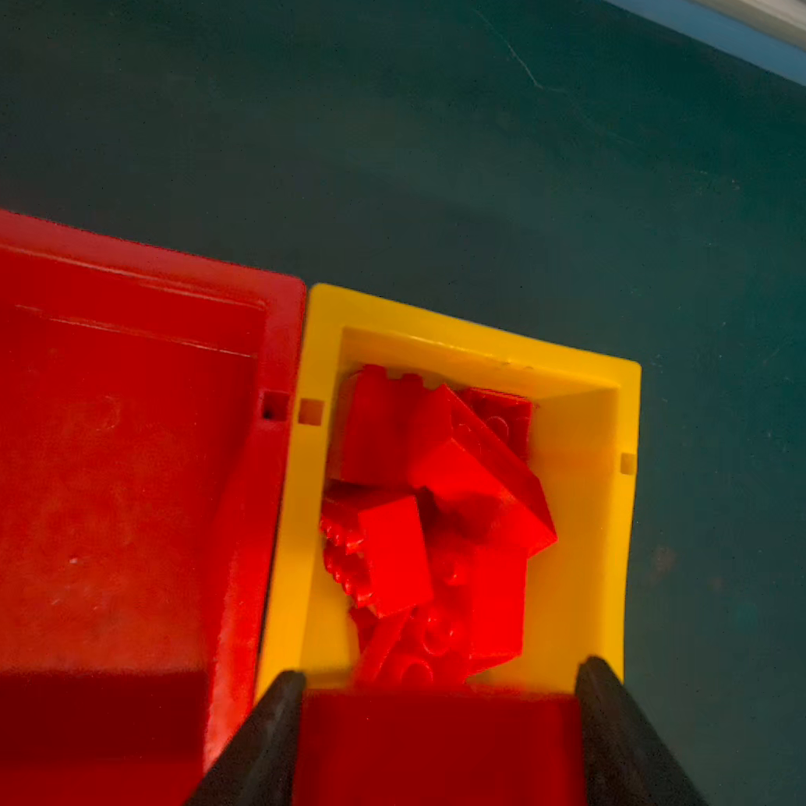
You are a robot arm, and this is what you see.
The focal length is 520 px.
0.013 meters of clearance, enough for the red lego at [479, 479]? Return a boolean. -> false
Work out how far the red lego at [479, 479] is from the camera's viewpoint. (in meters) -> 0.177 meters
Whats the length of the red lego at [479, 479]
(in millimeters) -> 64 millimeters
